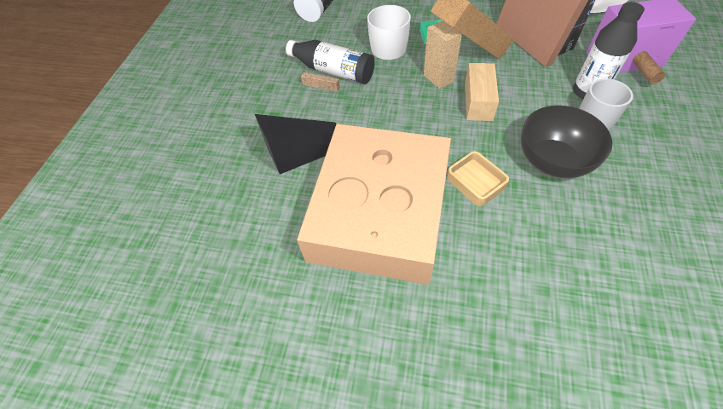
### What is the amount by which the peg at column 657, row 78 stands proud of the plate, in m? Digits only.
0.058

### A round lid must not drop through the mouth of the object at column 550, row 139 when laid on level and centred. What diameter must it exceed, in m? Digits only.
0.123

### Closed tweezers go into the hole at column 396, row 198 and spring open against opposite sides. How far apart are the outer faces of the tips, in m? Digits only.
0.044

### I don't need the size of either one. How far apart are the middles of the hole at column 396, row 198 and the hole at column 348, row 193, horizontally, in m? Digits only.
0.065

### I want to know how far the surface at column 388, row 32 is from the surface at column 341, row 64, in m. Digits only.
0.105

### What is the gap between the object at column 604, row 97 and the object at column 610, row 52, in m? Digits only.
0.012

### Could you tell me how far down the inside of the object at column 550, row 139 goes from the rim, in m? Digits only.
0.050

